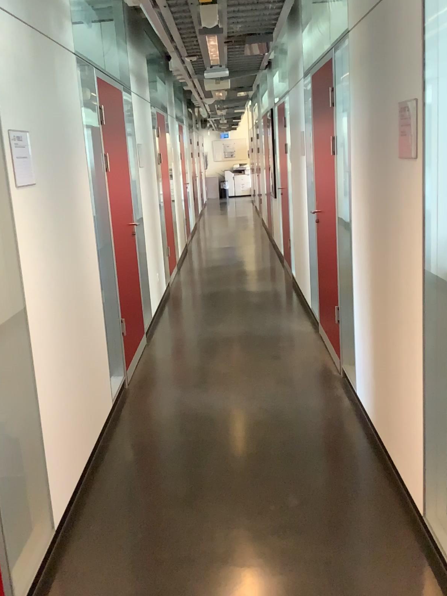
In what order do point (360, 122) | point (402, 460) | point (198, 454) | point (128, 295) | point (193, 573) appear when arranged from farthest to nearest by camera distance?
point (128, 295) → point (198, 454) → point (360, 122) → point (402, 460) → point (193, 573)

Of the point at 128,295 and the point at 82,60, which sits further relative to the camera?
the point at 128,295

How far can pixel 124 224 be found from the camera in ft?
14.8

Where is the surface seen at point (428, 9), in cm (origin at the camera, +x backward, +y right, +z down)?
(-204, 71, -99)

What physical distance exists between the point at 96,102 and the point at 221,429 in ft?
7.01

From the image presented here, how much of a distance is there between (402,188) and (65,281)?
1.61 m

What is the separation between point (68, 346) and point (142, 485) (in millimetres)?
769

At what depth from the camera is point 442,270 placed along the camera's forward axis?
216cm

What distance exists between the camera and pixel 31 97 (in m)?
2.47

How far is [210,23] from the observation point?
319 cm

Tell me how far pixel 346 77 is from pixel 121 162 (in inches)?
74.6

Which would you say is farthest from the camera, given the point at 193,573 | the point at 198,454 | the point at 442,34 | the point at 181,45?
the point at 181,45

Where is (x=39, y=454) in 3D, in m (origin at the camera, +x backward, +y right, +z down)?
(-2.41, -0.73, 0.63)

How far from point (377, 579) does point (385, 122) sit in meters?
1.79

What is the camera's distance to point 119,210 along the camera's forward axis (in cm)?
436

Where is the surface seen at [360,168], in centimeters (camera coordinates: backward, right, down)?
(-302, 69, -65)

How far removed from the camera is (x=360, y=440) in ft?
10.8

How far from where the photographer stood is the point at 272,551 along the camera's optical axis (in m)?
2.43

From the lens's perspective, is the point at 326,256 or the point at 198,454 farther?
the point at 326,256

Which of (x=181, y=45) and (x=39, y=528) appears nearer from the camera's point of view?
(x=39, y=528)

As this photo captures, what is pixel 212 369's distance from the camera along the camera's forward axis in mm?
4533

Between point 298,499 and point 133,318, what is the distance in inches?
94.5

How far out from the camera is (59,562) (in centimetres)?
243
